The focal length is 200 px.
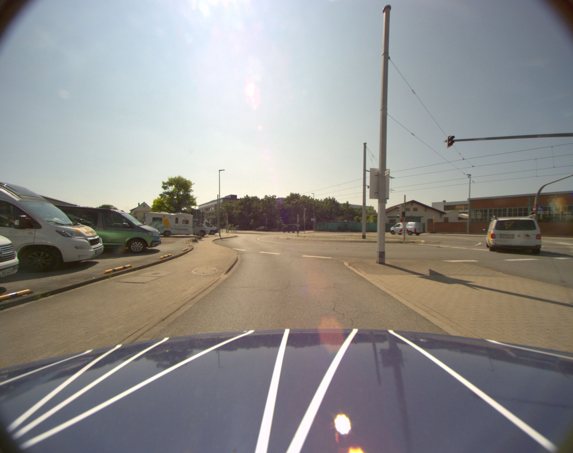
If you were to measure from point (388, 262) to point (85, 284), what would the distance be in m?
11.2

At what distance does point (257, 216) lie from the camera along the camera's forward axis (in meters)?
65.8

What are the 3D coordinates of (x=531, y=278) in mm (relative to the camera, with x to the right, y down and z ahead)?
(8170, 1653, 6725)

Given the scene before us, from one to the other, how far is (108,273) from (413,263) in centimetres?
1214

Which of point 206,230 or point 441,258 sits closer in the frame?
point 441,258

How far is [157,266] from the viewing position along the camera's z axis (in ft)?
25.5

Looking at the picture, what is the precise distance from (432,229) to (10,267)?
4400cm

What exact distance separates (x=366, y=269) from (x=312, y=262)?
2.88 m

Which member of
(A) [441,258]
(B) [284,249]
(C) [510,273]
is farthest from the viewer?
(B) [284,249]

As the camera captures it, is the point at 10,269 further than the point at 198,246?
No

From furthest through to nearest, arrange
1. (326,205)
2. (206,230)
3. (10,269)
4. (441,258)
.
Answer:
1. (326,205)
2. (206,230)
3. (441,258)
4. (10,269)

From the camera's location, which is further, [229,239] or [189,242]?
[229,239]

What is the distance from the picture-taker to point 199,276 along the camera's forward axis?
6702 millimetres

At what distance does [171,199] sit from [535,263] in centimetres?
5489

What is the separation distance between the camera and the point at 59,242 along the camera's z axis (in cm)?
577

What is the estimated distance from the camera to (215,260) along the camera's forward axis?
9470 millimetres

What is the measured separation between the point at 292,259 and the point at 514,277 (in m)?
8.48

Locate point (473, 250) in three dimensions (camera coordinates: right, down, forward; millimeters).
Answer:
(13982, 1597, 15123)

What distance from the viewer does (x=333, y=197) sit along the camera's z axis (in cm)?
7478

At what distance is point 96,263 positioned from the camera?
780 centimetres

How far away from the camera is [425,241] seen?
2279 centimetres

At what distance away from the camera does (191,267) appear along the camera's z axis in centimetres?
787

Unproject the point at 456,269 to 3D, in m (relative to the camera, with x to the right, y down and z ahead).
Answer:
(6.67, 1.61, 7.93)
